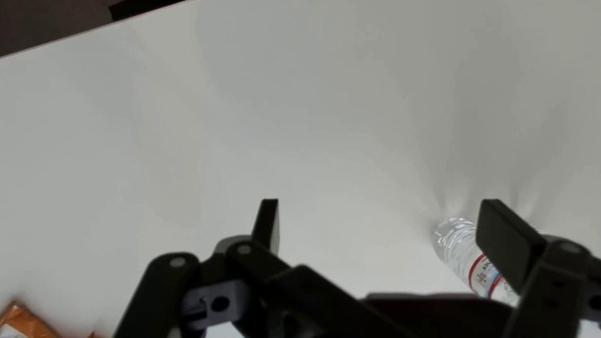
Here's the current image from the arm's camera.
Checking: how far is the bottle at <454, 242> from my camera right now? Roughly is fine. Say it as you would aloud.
Forty-four centimetres
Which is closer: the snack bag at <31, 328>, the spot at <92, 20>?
The snack bag at <31, 328>
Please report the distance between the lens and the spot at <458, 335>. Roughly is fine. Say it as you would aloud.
Eight centimetres
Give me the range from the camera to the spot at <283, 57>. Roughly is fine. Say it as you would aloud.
Forty-two centimetres
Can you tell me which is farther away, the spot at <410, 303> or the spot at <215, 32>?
The spot at <215, 32>
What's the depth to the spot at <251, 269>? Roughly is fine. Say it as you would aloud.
Eleven centimetres
